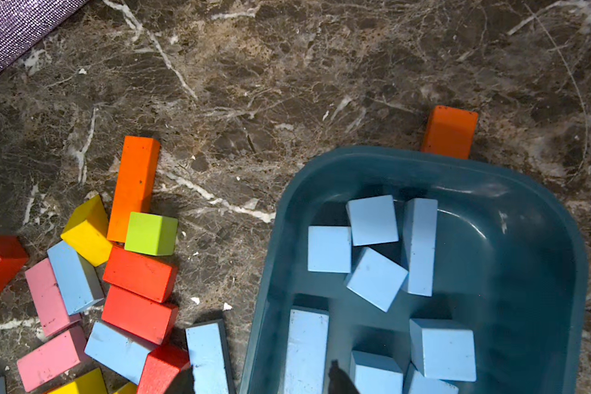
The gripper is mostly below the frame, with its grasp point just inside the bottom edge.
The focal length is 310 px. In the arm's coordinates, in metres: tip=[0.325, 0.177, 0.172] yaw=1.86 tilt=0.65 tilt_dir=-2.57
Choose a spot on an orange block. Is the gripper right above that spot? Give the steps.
Orange block: at (449, 132)
Going straight down, the gripper lands at: (297, 312)
Gap right in the picture ≈ 0.113 m
Gap up in the picture ≈ 0.124 m
Picture right, in the arm's axes = (cos(yaw), sin(yaw)) = (cos(1.86), sin(1.86)) = (-0.285, 0.958)
Picture up, in the arm's axes = (-sin(yaw), cos(yaw)) = (-0.958, -0.285)
Move = gap right × picture right + gap up × picture up = 0.113 × (-0.285, 0.958) + 0.124 × (-0.958, -0.285) = (-0.151, 0.073) m
Target = tip + move = (0.325, 0.177) + (-0.151, 0.073) = (0.174, 0.250) m
Distance to move = √((-0.151)² + 0.073²) = 0.168 m
Lined up (within 0.02 m)? 0.168 ≥ 0.02, so no
